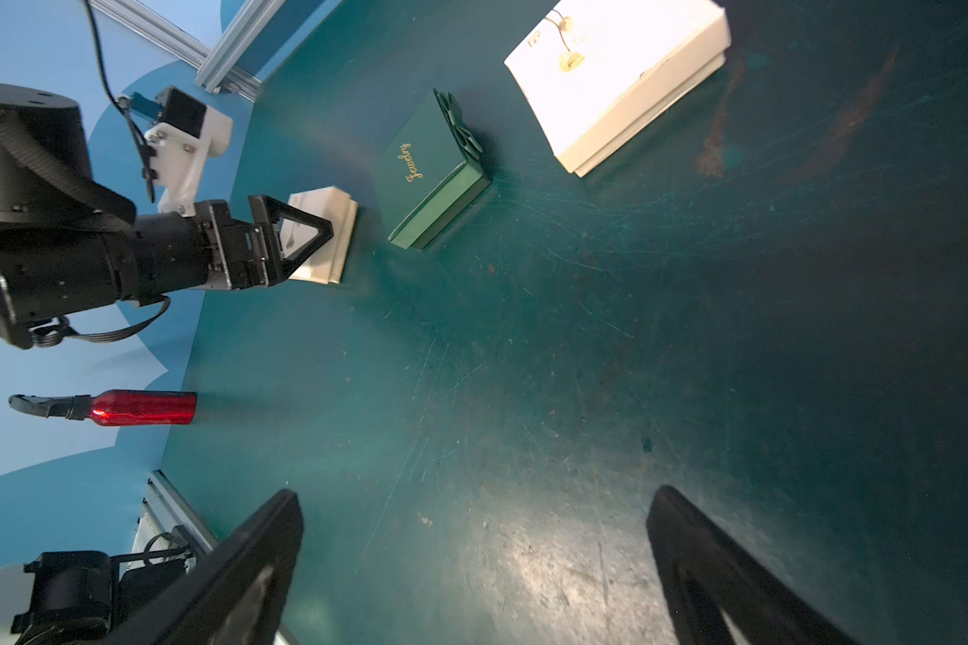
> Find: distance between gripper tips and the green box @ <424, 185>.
22.3 centimetres
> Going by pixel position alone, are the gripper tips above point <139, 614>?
yes
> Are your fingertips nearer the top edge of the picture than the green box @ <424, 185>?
no
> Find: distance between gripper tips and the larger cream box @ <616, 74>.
19.9 centimetres
